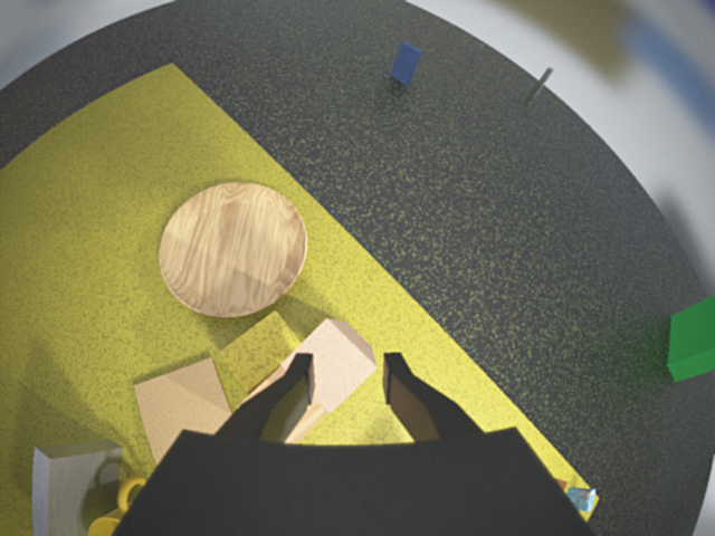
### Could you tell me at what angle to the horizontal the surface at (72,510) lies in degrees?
roughly 90 degrees

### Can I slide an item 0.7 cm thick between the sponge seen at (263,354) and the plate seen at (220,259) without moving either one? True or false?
true

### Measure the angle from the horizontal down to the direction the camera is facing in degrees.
roughly 61 degrees

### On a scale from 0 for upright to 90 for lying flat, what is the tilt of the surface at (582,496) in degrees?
roughly 0 degrees

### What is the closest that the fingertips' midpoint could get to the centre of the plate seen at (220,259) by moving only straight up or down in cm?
roughly 22.1 cm

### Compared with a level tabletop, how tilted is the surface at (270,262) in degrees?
roughly 0 degrees

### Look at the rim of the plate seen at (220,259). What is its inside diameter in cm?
roughly 20.8 cm

